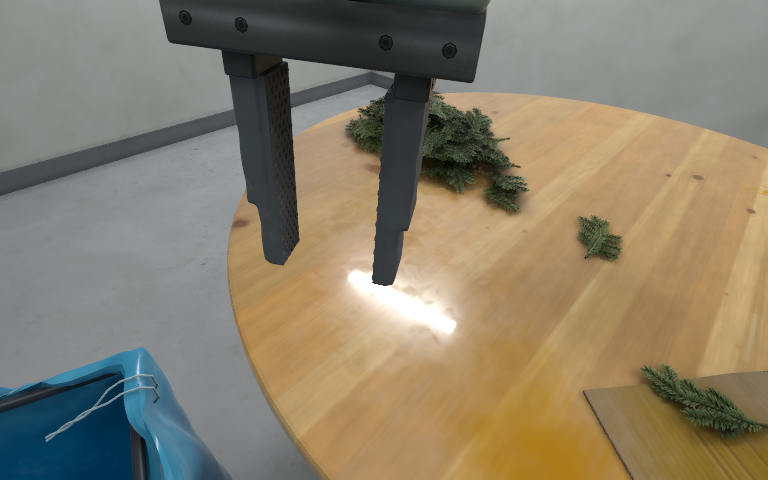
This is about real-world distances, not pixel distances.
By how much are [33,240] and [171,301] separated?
0.730 metres

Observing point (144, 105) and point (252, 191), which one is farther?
point (144, 105)

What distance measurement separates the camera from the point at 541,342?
18.04 inches

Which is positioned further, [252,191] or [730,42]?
[730,42]

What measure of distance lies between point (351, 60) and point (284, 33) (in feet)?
0.079

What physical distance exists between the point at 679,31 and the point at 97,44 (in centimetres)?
287.8

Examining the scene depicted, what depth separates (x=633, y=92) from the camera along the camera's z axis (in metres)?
2.384

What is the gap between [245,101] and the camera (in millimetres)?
169

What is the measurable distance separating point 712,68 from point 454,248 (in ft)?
7.788

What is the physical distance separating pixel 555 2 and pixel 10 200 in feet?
9.863

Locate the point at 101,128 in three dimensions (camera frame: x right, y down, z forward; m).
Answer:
(-1.441, -0.569, 2.122)

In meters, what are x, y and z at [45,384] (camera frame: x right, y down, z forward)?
(-0.348, 0.148, 0.428)

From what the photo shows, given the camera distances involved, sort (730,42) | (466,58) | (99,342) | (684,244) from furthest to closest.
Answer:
1. (730,42)
2. (99,342)
3. (684,244)
4. (466,58)

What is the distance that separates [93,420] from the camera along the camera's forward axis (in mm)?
493

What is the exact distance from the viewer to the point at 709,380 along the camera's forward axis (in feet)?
1.405

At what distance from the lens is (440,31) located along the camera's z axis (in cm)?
13.0

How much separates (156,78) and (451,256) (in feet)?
7.510

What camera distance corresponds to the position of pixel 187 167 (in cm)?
222.6

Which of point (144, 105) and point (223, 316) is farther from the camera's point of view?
point (144, 105)

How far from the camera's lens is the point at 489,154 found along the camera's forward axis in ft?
2.536

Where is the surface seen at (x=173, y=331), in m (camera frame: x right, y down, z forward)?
(-0.689, 0.300, 1.363)

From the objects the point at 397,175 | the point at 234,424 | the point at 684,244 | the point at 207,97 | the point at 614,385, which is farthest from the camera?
the point at 207,97

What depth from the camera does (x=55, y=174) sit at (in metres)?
2.041
